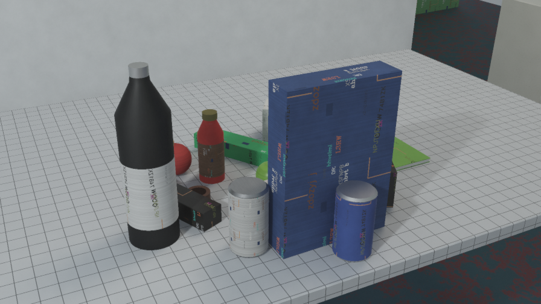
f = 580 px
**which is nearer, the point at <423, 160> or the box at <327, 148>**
the box at <327, 148>

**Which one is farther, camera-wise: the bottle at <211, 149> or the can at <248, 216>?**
the bottle

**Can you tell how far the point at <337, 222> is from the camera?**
94.1 cm

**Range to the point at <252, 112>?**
152.1 cm

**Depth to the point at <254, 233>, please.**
94.3 cm

